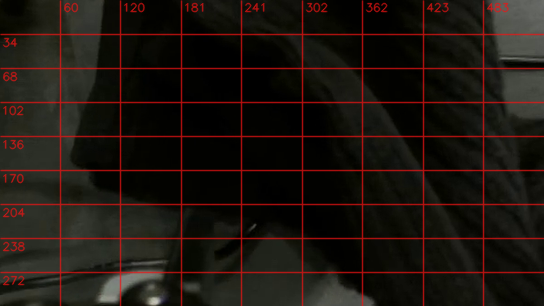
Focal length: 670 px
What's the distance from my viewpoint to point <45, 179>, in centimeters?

Point <45, 179> appears at a camera distance of 32 centimeters.

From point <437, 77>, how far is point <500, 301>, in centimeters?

From point <437, 77> to point <500, 301> it is 6 centimeters.

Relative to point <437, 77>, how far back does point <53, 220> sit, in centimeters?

The front-to-back separation from point <437, 77> back to point <53, 220> is 15 centimeters.

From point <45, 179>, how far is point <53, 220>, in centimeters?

The distance of point <45, 179> from point <53, 220> is about 2 centimeters.

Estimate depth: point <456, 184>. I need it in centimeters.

From the lens, point <456, 184> is about 15 centimeters away.

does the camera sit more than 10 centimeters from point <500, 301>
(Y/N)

Y

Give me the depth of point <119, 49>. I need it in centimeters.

Point <119, 49> sits 30 centimeters from the camera.

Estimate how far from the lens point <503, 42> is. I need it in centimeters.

The picture puts point <503, 42> at a depth of 29 centimeters.

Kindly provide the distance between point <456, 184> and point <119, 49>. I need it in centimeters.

The distance from point <456, 184> to point <119, 49> is 19 centimeters.

